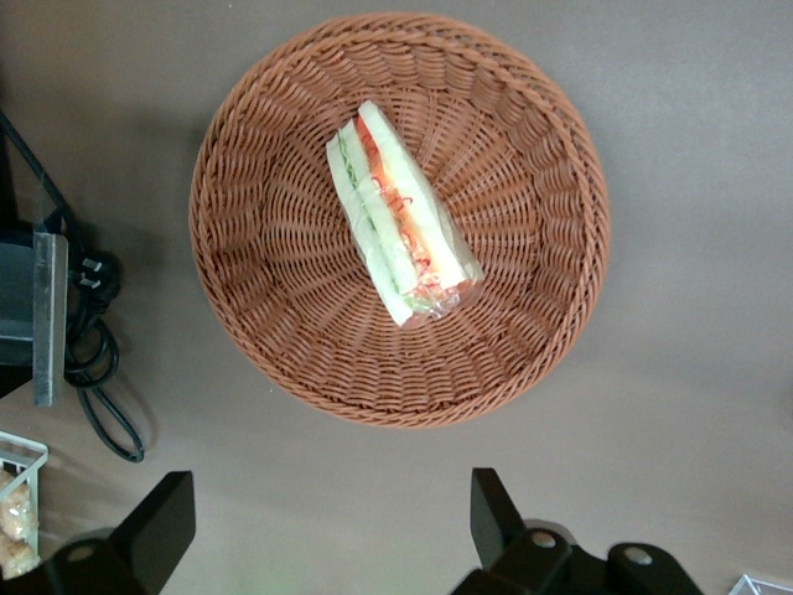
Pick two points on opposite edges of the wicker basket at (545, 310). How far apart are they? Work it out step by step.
Actual size: about 28.6 cm
Opposite edges: (190, 220), (608, 220)
Size in the image = 608 - 190 = 418 px
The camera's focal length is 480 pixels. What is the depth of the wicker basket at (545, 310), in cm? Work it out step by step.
Depth = focal length * actual size / size in the image = 480 * 28.6 / 418 = 32.8 cm
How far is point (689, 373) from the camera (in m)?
0.402
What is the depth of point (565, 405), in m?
0.428
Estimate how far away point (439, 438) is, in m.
0.457
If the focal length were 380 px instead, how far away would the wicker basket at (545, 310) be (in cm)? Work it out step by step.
Depth = focal length * actual size / size in the image = 380 * 28.6 / 418 = 26.0 cm
